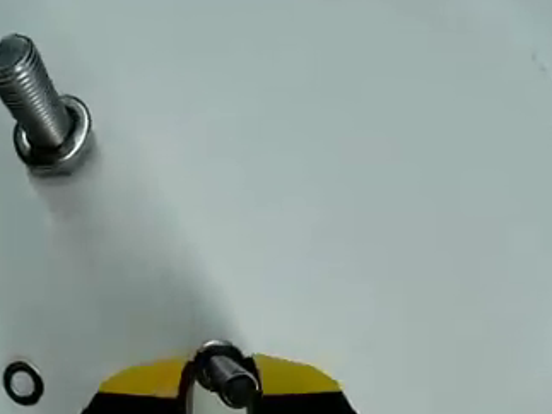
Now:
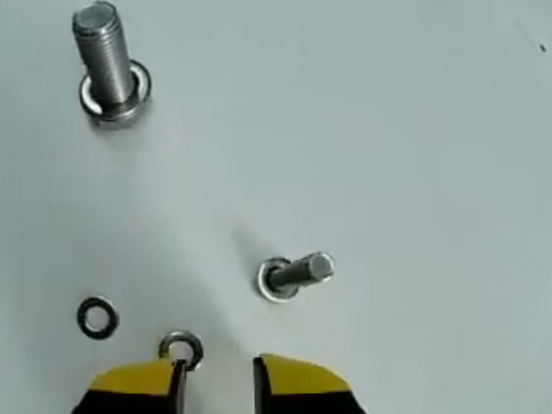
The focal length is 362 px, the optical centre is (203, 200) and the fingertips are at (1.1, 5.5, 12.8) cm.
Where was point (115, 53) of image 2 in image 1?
[39, 92]
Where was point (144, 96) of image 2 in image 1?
[84, 136]
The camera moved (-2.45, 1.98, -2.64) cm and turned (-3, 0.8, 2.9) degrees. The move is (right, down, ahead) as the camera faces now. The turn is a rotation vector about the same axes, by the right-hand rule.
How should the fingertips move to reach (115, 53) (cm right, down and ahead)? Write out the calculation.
Match in image 1: (39, 92)
Lens distortion: too large to triangulate
Depth ≈ 13.5 cm
Right of the camera ≈ -3.6 cm
Down from the camera ≈ -5.9 cm
Offset = (right, down, depth) - fingertips = (-3.6, -5.9, 13.5) - (1.1, 5.5, 12.8) = (-4.7, -11.4, 0.7) cm
Between the fingers? no
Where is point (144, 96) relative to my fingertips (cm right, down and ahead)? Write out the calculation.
Match in image 1: (84, 136)
Lens distortion: small
With the camera's turn undone = (84, 136) rotated by (3, -0.8, -2.9) degrees = (73, 122)
Parallax in x = 73 - 144 = -71 px
Pixels from centre = 73 - 203 = -130 px
Depth = (focal length · move right - pixels from centre · move ahead) / parallax = (362 · (-2.45) - (-130) · (-2.64)) / (-71) = (-886.9 - 343.2) / (-71) = -1230.1 / (-71) = 17.3 cm
Right of the camera ≈ -3.0 cm
Down from the camera ≈ -5.2 cm
Offset = (right, down, depth) - fingertips = (-3.0, -5.2, 17.3) - (1.1, 5.5, 12.8) = (-4.1, -10.7, 4.5) cm
Between the fingers? no
